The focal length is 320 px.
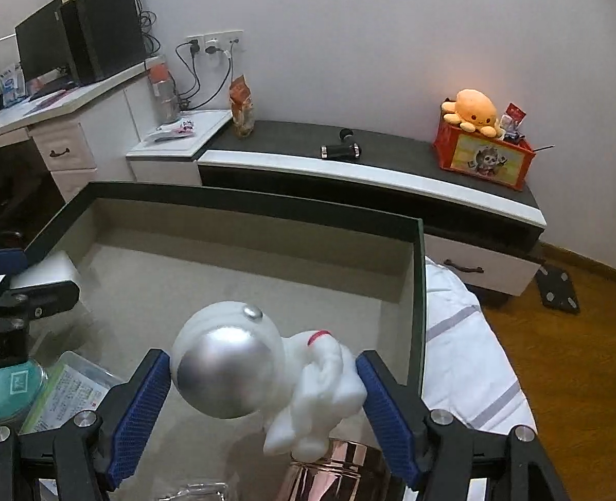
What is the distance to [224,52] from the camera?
39.98 inches

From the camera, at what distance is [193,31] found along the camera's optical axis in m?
0.965

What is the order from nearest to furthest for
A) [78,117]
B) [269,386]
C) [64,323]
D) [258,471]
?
[269,386] → [258,471] → [64,323] → [78,117]

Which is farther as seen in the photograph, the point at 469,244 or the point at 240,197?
the point at 469,244

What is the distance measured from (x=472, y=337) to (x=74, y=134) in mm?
1105

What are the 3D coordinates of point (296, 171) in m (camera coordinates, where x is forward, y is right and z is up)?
(0.921, -0.030, 0.233)

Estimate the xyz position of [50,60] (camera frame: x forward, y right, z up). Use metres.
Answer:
(0.894, -1.121, 0.927)

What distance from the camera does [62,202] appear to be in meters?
1.527

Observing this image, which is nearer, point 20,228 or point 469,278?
point 469,278

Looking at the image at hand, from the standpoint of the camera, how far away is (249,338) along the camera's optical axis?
0.098 metres

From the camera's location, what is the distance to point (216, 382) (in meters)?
0.091

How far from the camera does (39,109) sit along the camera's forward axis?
0.721 meters

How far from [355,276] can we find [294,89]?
107.3 centimetres

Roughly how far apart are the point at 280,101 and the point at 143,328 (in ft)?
3.734

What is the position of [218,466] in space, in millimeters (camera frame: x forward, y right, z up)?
(133, -43, -113)

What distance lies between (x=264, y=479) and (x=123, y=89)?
1205 mm

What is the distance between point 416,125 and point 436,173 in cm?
26.8

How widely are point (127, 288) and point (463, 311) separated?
25.4 centimetres

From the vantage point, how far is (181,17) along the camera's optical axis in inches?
36.22

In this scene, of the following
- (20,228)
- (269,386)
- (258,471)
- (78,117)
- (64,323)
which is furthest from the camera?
(20,228)

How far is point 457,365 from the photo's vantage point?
0.181 metres

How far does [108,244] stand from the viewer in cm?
24.9

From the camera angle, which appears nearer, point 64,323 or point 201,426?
point 201,426
